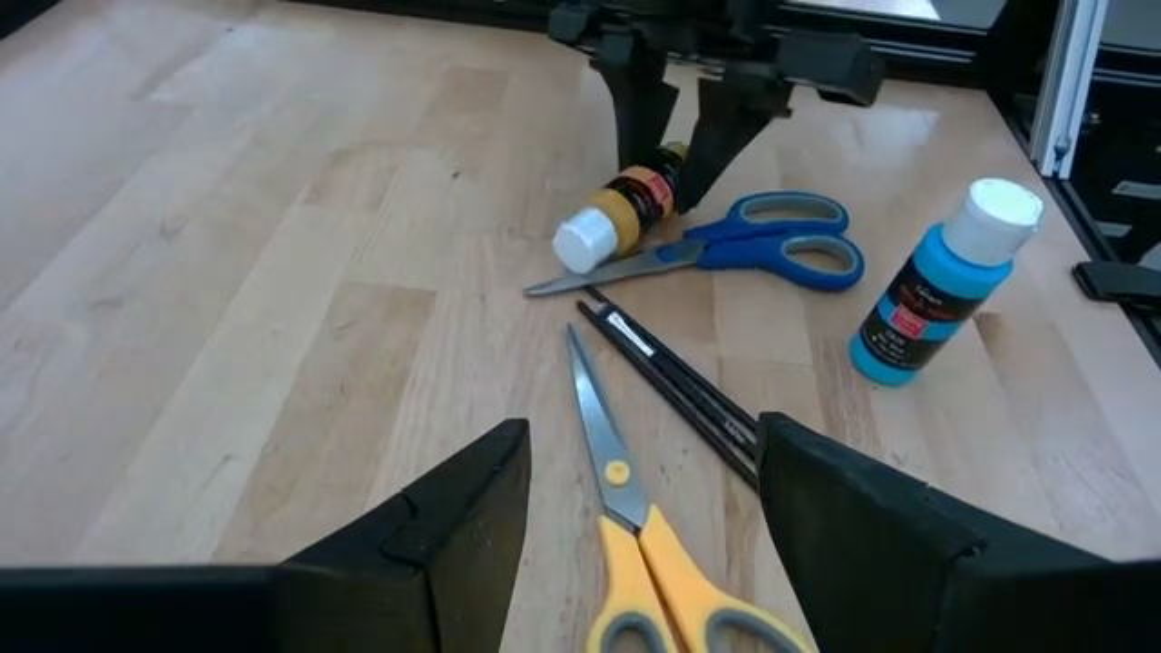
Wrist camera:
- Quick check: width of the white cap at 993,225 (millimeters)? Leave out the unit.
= 24
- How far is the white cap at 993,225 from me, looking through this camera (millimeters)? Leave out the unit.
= 208
